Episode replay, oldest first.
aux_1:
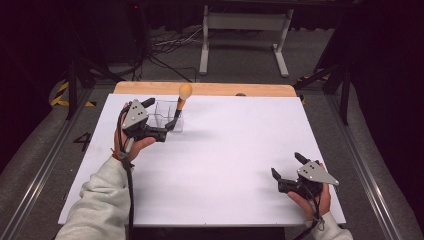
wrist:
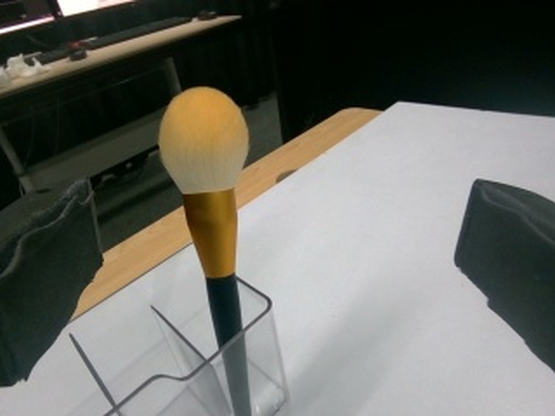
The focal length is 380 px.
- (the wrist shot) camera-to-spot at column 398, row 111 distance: 0.604 meters.
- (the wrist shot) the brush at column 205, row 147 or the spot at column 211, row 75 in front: The brush at column 205, row 147.
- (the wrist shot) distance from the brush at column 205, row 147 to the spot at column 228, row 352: 0.097 meters.
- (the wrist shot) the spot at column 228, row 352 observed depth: 0.174 meters.
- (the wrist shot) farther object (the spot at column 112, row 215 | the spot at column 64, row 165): The spot at column 112, row 215.
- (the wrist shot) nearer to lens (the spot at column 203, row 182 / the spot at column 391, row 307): The spot at column 203, row 182.
